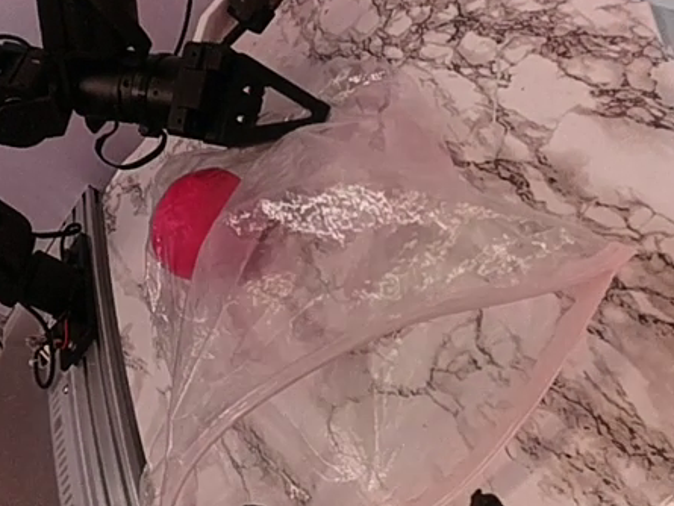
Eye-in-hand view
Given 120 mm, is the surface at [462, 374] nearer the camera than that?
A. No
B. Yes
A
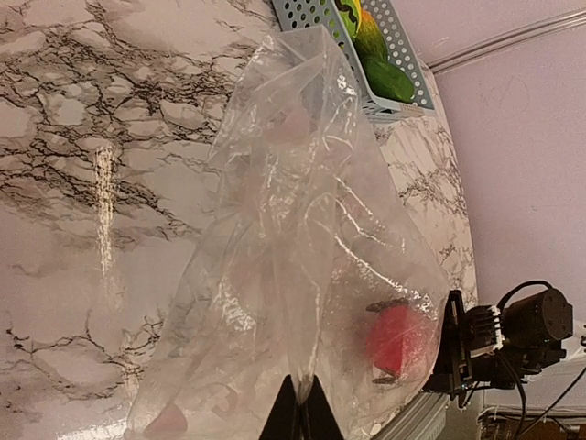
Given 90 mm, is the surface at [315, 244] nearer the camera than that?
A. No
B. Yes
A
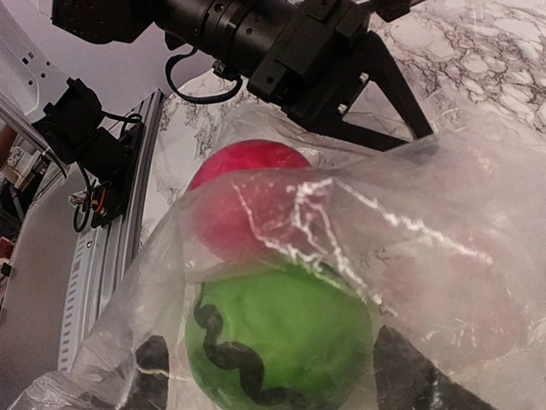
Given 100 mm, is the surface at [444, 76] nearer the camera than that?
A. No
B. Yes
A
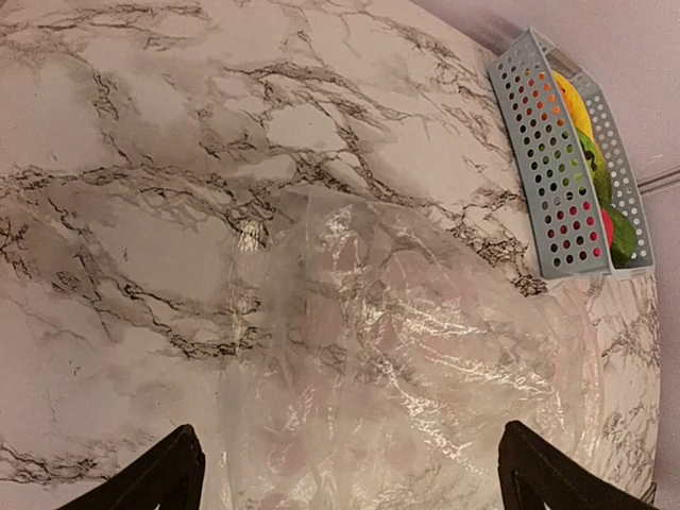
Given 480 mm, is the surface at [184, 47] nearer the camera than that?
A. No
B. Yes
B
